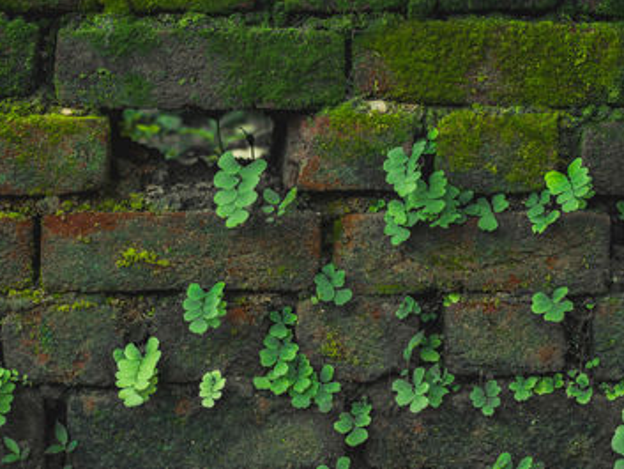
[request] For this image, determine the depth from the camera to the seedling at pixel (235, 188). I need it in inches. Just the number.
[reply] 26.1
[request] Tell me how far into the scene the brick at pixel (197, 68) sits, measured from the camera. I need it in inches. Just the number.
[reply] 25.8
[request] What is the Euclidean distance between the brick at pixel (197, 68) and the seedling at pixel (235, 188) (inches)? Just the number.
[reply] 3.4
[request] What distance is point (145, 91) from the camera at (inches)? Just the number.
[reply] 25.9
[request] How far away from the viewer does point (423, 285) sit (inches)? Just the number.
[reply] 26.5
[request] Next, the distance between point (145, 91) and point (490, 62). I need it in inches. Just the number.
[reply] 9.2
